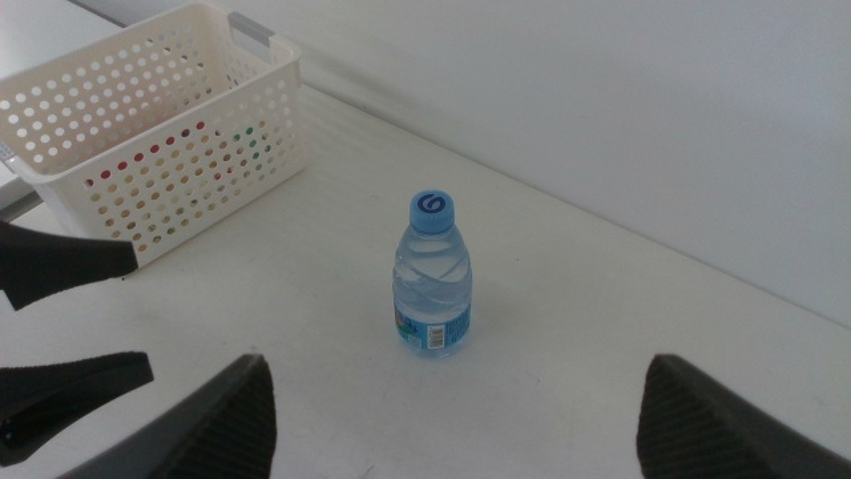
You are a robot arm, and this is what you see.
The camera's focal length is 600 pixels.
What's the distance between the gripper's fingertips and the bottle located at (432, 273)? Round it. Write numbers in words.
Thirty-two centimetres

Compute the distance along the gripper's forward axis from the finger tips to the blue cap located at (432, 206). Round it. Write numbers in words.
Thirty centimetres

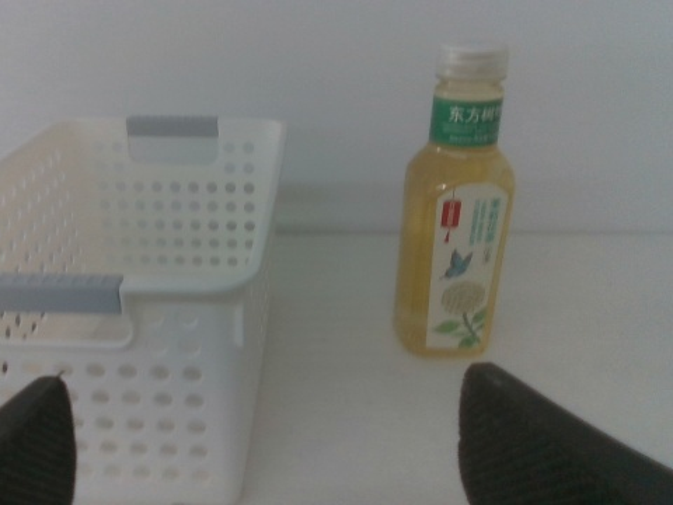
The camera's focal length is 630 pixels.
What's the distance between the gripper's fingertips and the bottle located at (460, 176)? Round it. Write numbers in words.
Twenty-nine centimetres

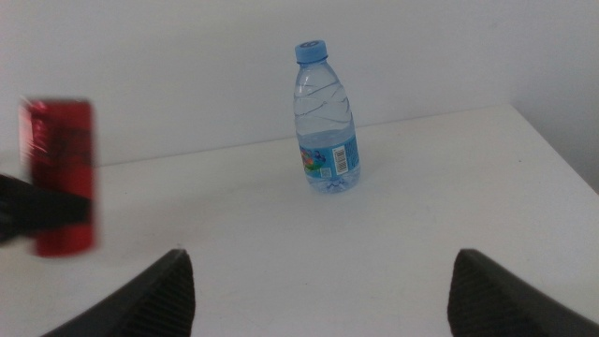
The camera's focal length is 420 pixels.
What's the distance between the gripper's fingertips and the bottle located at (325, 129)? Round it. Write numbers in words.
Thirty-five centimetres

